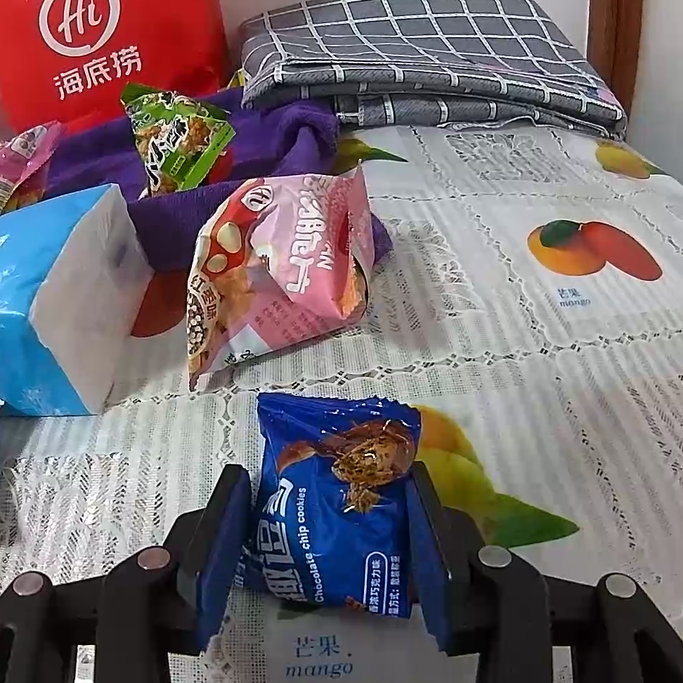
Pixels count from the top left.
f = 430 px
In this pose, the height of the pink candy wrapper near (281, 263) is 5.6 centimetres.
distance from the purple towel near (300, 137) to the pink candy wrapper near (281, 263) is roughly 13.7 centimetres
